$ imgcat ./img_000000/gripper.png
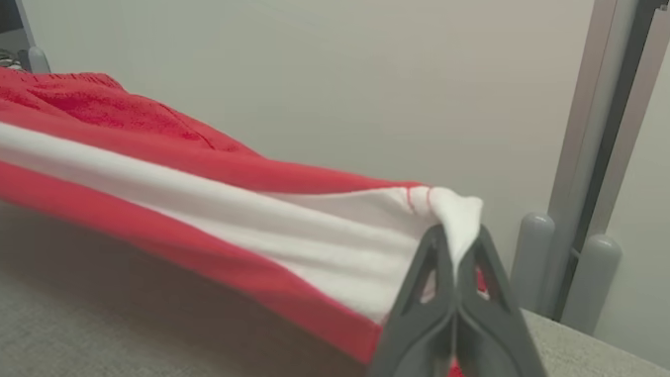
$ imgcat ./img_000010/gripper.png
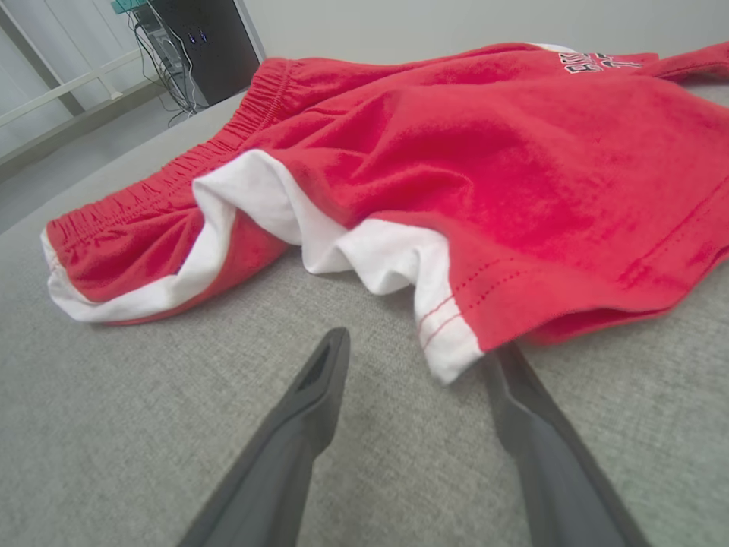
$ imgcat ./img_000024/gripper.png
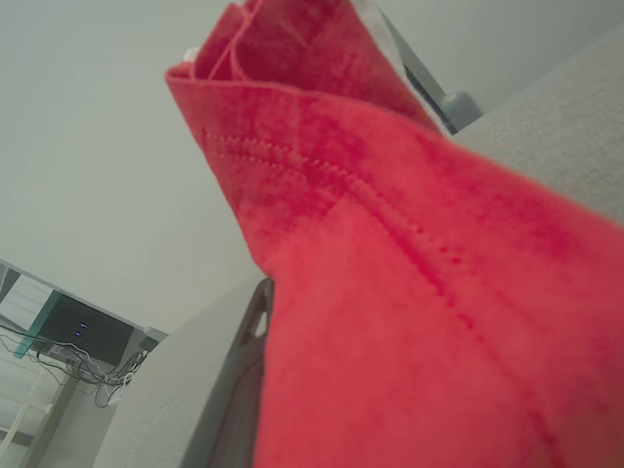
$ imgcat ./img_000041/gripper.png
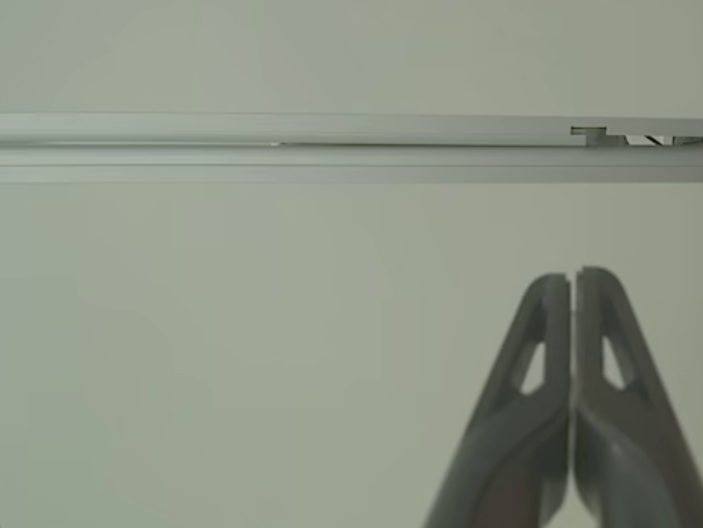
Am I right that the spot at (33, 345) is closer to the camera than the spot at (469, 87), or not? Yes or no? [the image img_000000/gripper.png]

yes

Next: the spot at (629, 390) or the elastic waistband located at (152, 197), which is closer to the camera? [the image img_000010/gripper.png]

the spot at (629, 390)

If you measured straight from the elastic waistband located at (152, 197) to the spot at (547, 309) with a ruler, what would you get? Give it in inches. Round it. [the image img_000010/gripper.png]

7 inches

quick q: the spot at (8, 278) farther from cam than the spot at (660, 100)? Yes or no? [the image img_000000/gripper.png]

no

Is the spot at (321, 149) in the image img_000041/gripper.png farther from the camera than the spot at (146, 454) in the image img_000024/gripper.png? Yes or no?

yes

